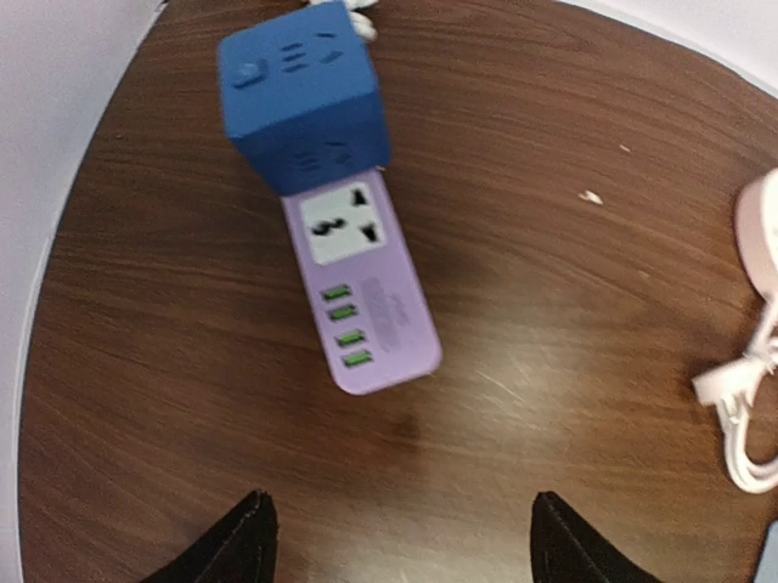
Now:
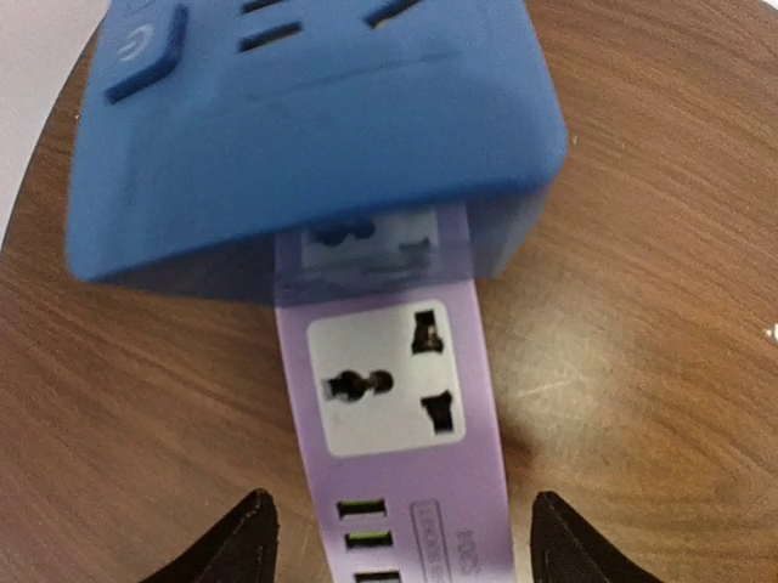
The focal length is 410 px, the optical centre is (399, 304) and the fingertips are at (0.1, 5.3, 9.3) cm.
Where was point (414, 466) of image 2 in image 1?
[361, 262]
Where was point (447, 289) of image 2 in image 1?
[363, 175]
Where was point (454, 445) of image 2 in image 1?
[380, 247]
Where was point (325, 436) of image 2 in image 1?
[313, 255]
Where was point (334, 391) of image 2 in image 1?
[316, 232]
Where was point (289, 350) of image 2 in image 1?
[292, 216]
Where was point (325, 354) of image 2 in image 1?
[309, 215]
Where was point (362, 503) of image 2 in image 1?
[337, 291]
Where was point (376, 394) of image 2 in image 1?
[336, 229]
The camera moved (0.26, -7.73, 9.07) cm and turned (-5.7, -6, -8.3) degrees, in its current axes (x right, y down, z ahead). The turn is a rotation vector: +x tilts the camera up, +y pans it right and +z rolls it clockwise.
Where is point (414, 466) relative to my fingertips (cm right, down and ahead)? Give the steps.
In image 1: (361, 262)
Lens distortion: small
Without the rotation = (361, 262) rotated by (5.7, 6, 8.3) degrees = (413, 219)
Disparity in y = 219 - 466 = -247 px
Pixels from centre = 219 - 304 = -85 px
Depth = (focal length * move down - pixels from centre * move ahead) / disparity = (410 * (-7.73) - (-85) * 9.07) / (-247) = (-3169.3 - (-770.95)) / (-247) = -2398.35 / (-247) = 9.7 cm
Right of the camera ~ 0.4 cm
Down from the camera ~ 4.1 cm
Offset = (right, down, depth) - fingertips = (0.4, 4.1, 9.7) - (0.1, 5.3, 9.3) = (0.3, -1.2, 0.4) cm
Would the fingertips close on that exact spot? maybe
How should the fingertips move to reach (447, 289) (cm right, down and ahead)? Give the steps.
In image 1: (363, 175)
Lens distortion: small
Without the rotation = (363, 175) rotated by (5.7, 6, 8.3) degrees = (428, 128)
Disparity in y = 128 - 289 = -161 px
Pixels from centre = 128 - 304 = -176 px
Depth = (focal length * move down - pixels from centre * move ahead) / disparity = (410 * (-7.73) - (-176) * 9.07) / (-161) = (-3169.3 - (-1596.32)) / (-161) = -1572.98 / (-161) = 9.8 cm
Right of the camera = (x - centre x) * depth / focal length = (447 - 399) * 9.8 / 410 = 1.1 cm
Down from the camera = (y - centre y) * depth / focal length = (289 - 304) * 9.8 / 410 = -0.4 cm
Offset = (right, down, depth) - fingertips = (1.1, -0.4, 9.8) - (0.1, 5.3, 9.3) = (1.0, -5.7, 0.5) cm
Would the fingertips close on that exact spot? no
